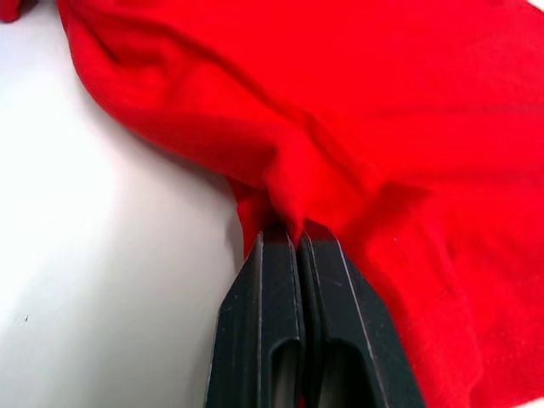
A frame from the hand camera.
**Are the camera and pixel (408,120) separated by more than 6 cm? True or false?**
True

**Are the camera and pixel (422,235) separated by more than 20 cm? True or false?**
False

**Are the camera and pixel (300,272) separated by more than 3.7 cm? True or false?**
True

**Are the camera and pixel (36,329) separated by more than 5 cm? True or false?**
True

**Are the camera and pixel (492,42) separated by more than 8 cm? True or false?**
True

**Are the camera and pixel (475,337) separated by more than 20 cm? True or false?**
False

